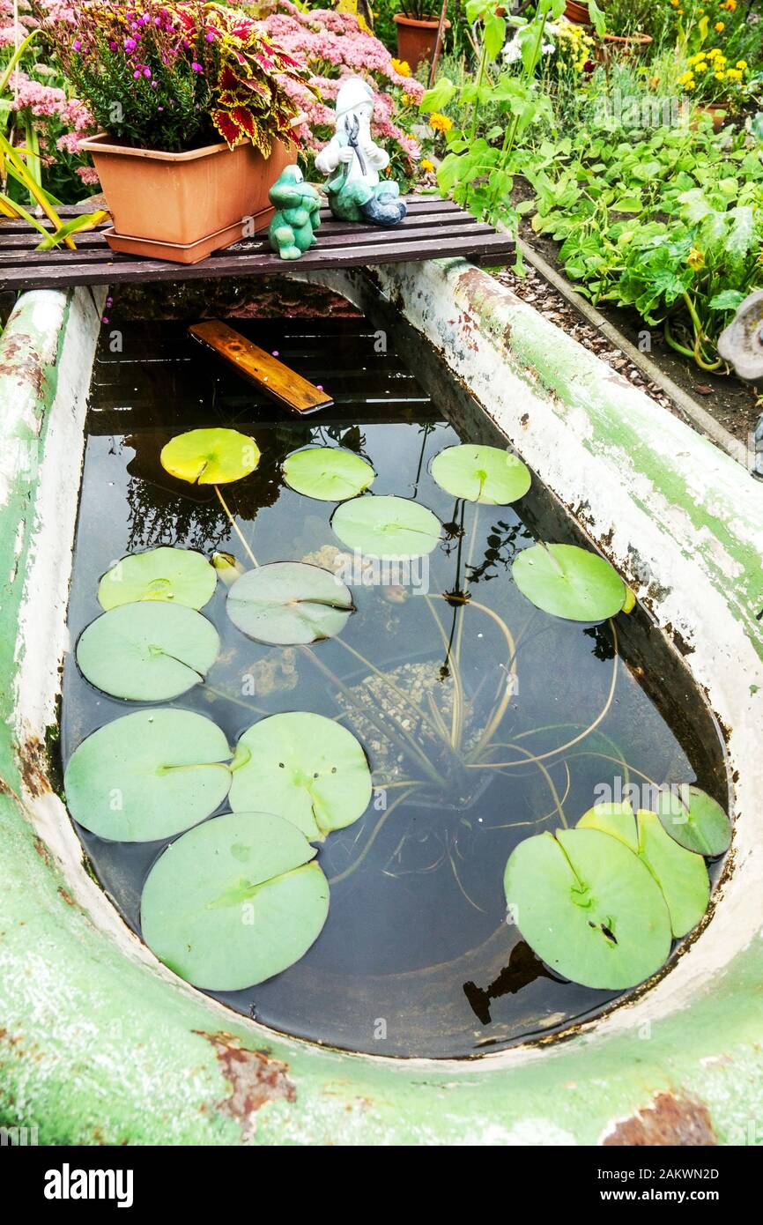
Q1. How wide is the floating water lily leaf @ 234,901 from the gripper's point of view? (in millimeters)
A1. 158mm

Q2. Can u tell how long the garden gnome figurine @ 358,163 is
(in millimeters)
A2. 232mm

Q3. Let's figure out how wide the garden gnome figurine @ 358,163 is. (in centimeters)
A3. 11.8cm

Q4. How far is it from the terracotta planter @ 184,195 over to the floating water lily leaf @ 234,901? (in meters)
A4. 0.940m

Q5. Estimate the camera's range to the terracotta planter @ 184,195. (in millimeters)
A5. 1158mm

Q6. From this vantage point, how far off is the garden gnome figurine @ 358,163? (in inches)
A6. 54.2in

